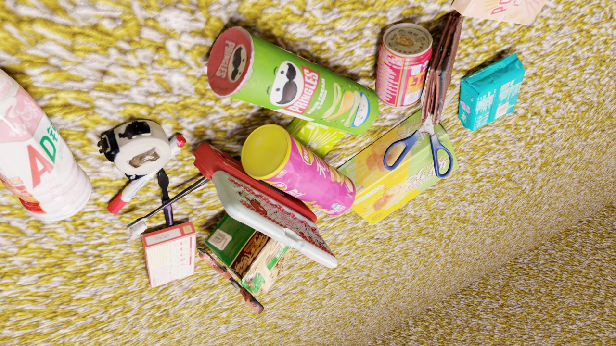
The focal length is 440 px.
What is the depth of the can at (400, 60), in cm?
57.7
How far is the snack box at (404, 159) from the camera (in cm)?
80.7
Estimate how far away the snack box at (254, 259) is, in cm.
71.2
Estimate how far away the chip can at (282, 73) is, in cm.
52.5
